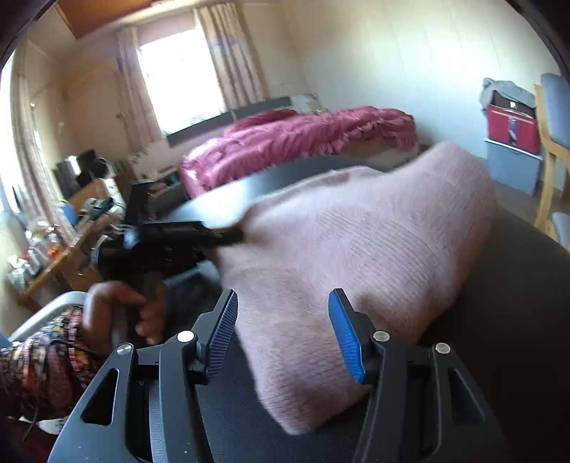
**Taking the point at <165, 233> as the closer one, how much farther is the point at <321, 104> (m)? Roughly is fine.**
Roughly 2.78 m

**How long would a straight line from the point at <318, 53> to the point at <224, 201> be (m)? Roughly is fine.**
Roughly 3.27 m

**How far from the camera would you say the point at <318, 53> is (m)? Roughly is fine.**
Roughly 2.32 m

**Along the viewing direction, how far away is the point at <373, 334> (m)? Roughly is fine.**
Roughly 0.07 m

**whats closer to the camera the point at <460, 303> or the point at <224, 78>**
The point at <460, 303>

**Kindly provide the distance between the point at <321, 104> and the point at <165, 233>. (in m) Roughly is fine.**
Roughly 3.54 m

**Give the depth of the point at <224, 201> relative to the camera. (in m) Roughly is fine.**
Roughly 0.47 m

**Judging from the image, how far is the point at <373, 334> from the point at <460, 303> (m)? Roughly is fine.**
Roughly 0.14 m

